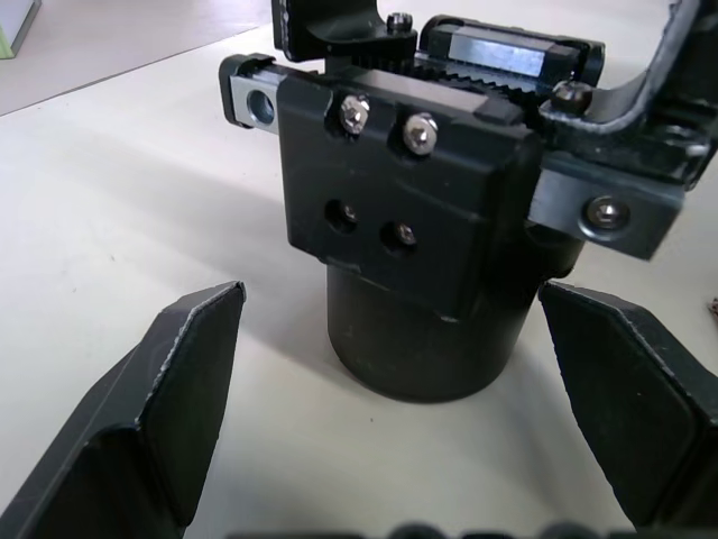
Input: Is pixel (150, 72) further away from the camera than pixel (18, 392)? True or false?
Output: true
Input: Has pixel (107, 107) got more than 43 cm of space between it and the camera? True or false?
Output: false
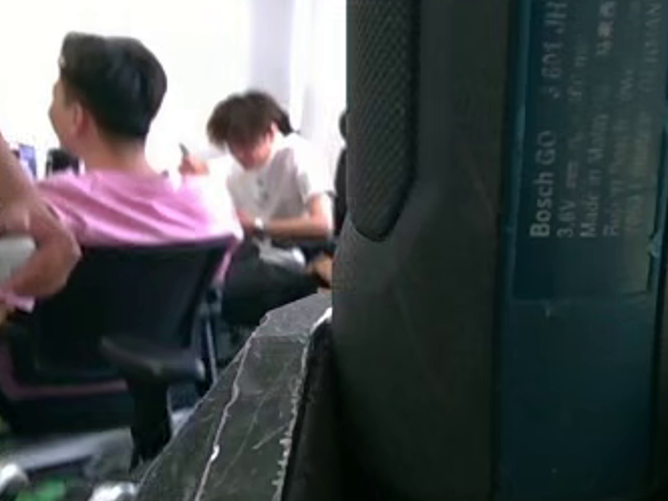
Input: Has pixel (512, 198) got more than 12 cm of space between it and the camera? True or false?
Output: false
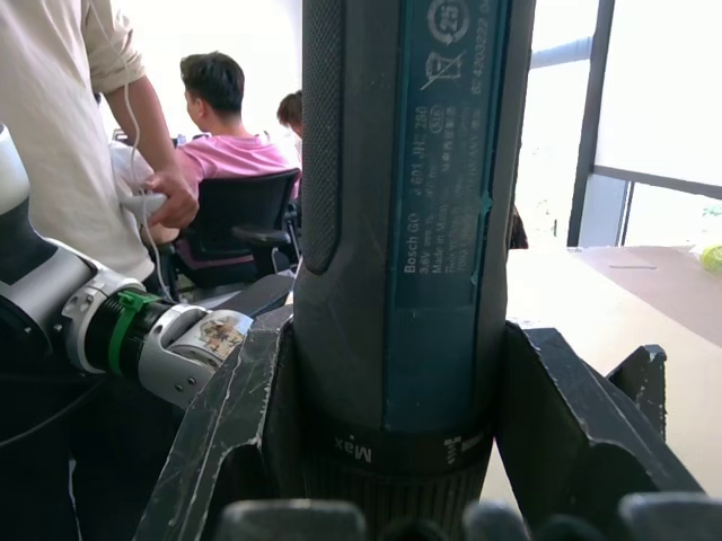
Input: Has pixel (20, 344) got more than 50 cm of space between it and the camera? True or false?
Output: false
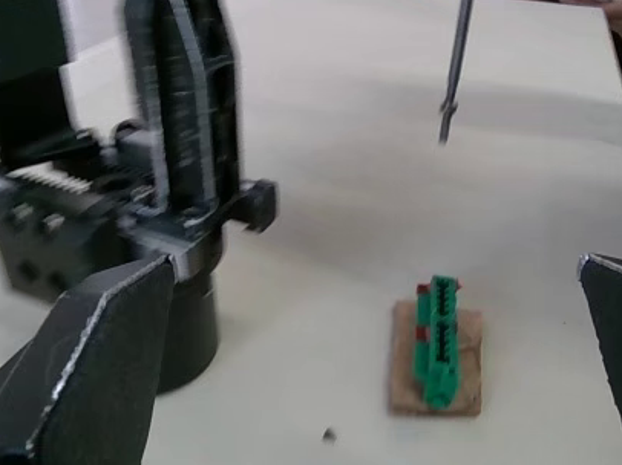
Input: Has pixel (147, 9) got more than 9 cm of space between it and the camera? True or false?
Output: true
